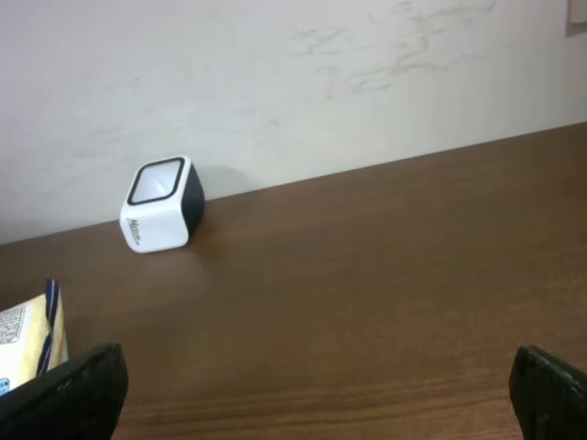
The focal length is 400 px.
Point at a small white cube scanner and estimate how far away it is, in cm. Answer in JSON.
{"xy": [162, 212], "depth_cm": 51.0}
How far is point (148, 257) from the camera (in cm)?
52.9
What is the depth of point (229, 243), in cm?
51.1
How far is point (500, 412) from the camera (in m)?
0.245
